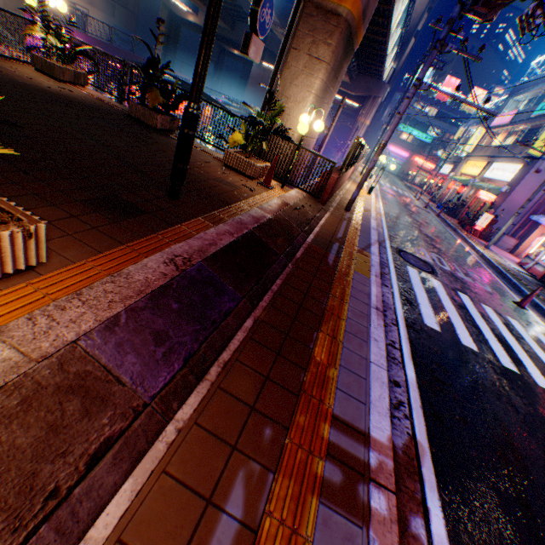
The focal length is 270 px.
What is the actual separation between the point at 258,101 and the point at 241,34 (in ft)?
39.1

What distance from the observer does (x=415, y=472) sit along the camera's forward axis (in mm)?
2553

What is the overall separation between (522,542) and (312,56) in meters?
10.2

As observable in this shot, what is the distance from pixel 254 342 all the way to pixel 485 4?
10564 millimetres

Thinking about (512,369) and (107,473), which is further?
(512,369)

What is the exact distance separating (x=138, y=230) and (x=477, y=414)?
16.5ft

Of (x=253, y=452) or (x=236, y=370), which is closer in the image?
(x=253, y=452)

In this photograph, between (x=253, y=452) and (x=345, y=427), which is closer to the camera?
(x=253, y=452)

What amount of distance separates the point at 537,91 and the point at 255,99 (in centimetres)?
3760

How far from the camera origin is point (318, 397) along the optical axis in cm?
258

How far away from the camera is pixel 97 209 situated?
343 cm

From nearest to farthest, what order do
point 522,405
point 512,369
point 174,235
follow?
point 174,235 → point 522,405 → point 512,369

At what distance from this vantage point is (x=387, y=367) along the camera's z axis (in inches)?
145

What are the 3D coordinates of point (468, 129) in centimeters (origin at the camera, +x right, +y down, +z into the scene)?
(3336, -2424, 4631)

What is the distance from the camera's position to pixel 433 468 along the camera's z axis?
267cm

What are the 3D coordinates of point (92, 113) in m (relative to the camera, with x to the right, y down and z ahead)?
(-4.61, -4.07, 6.98)

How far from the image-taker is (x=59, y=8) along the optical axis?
8430 mm

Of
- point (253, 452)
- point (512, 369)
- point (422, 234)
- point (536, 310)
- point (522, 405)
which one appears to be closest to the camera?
point (253, 452)

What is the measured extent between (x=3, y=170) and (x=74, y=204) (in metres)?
0.98

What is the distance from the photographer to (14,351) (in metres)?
1.67

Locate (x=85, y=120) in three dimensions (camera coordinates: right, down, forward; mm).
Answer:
(-4311, -3506, 6285)

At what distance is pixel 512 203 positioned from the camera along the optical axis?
61.1ft

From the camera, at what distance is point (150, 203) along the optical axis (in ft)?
13.5
